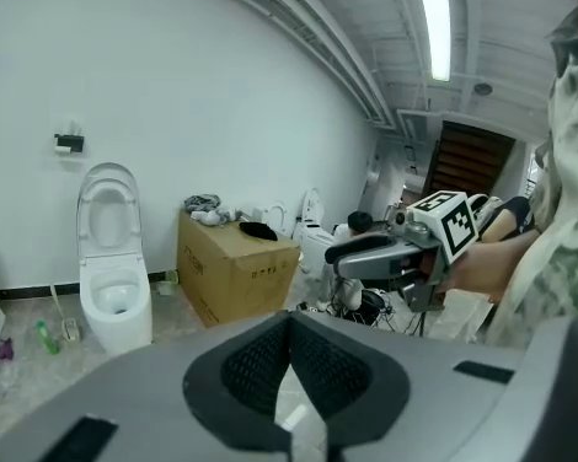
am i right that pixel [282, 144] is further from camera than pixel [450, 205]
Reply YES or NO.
YES

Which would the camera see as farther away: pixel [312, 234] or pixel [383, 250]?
pixel [312, 234]

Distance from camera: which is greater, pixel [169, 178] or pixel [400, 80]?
pixel [400, 80]

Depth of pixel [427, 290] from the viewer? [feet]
0.7ft

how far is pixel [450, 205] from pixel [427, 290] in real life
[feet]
0.4ft

